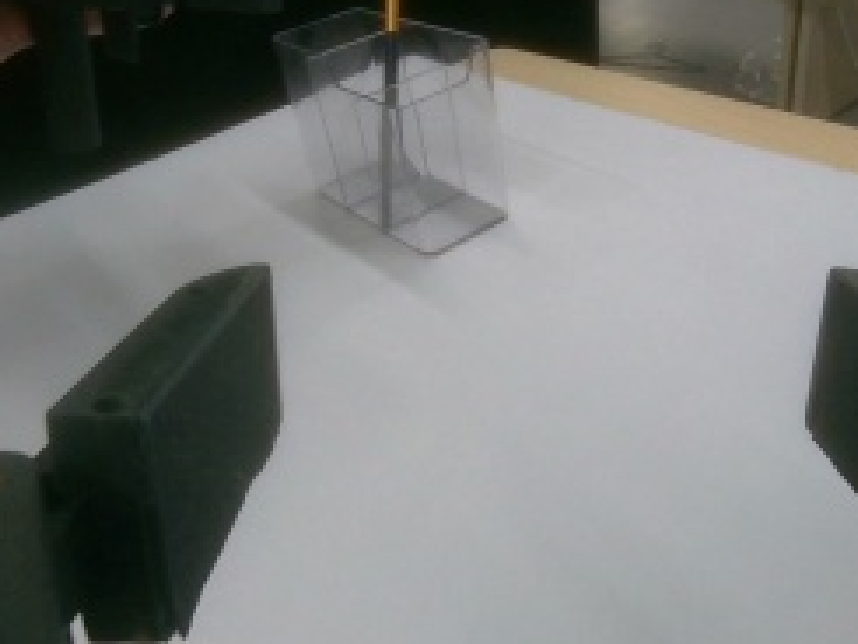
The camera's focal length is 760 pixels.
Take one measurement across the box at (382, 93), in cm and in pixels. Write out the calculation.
Physical size: about 15.3 cm
Opposite edges: (320, 19), (491, 223)
Size in pixels = sqrt((491 - 320)^2 + (223 - 19)^2) = 266 px
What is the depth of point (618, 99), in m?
0.599
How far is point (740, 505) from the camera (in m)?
0.258
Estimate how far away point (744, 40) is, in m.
2.536
